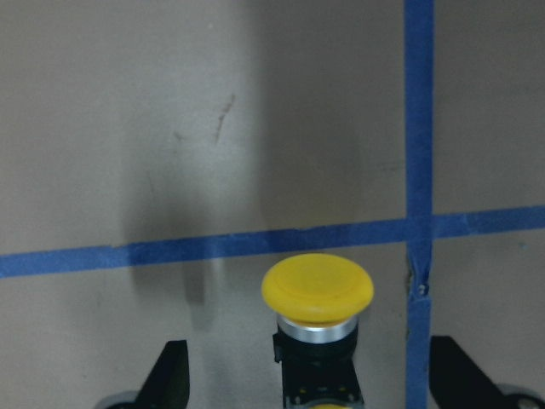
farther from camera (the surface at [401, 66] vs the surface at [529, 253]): the surface at [529, 253]
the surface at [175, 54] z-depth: 13.5 centimeters
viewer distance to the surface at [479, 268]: 16.3 centimeters
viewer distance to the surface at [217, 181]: 15.0 centimeters
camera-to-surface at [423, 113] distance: 14.3 centimeters
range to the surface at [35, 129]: 14.2 centimeters
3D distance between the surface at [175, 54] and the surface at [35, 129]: 5.8 centimeters
